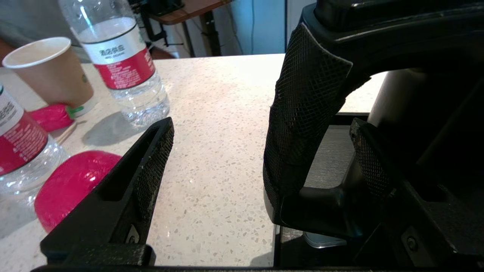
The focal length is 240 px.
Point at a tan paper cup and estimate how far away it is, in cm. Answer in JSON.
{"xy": [49, 70], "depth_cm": 30.7}
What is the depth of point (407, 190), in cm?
7.9
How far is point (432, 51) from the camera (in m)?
0.07
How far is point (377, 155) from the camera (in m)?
0.10
